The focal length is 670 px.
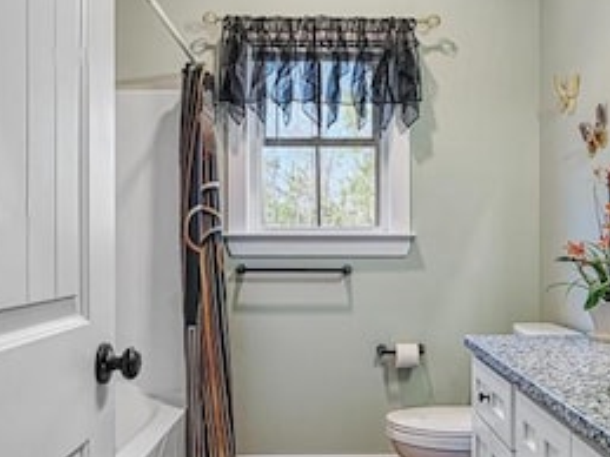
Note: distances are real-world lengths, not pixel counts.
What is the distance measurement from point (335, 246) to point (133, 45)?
1.29m

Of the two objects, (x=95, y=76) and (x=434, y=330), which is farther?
(x=434, y=330)

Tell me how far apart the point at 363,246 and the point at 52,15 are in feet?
7.40

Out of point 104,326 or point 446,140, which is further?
point 446,140

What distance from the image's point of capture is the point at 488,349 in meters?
1.95

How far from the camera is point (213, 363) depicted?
2.78 meters

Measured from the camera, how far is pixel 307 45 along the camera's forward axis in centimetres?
302

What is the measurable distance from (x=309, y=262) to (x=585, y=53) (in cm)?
144

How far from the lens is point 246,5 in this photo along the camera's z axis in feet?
10.3

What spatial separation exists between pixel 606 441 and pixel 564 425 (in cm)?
25

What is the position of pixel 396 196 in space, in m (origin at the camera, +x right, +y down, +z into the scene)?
(0.43, -0.14, 3.07)

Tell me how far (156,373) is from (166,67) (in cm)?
138

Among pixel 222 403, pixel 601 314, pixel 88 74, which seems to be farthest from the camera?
pixel 222 403

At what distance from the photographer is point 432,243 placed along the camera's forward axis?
307cm

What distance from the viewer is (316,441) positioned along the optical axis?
3.03 meters

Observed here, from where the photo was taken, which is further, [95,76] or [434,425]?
[434,425]

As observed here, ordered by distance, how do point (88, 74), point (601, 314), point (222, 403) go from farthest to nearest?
point (222, 403), point (601, 314), point (88, 74)

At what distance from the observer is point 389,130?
3.10m

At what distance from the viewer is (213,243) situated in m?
2.83

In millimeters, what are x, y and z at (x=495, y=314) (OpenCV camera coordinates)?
(895, 405, 3045)

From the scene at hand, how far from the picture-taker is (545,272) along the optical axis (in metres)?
2.99

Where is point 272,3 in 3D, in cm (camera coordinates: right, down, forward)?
(-14, -102, 312)

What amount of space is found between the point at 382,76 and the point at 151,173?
110 cm
